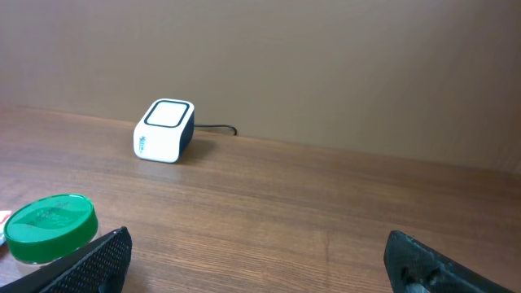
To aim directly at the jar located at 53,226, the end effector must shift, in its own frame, down.
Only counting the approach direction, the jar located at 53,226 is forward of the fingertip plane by 10.1 cm.
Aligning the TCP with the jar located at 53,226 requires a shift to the left.
